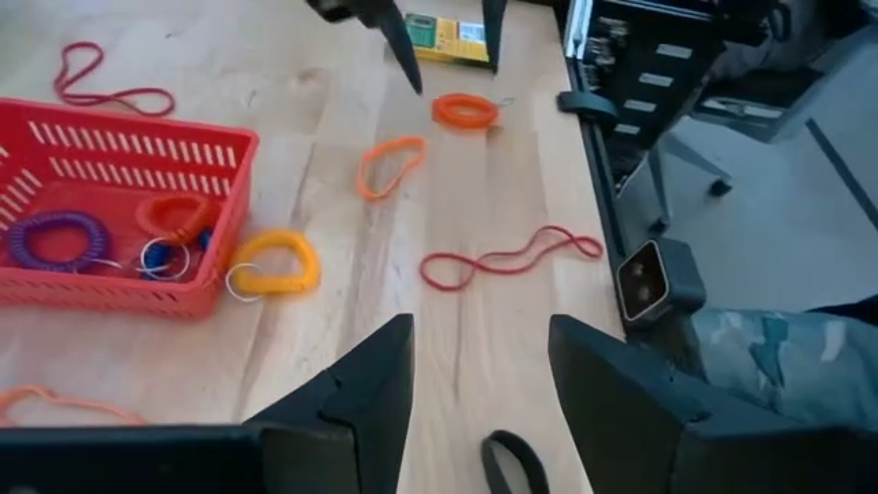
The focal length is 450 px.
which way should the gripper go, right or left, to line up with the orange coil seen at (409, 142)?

left

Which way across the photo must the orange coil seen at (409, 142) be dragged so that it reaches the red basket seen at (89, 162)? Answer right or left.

left

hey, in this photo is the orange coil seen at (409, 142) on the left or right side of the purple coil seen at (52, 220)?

right

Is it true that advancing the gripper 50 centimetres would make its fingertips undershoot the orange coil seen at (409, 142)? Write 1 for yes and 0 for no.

0

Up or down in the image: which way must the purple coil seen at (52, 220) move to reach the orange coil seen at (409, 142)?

up

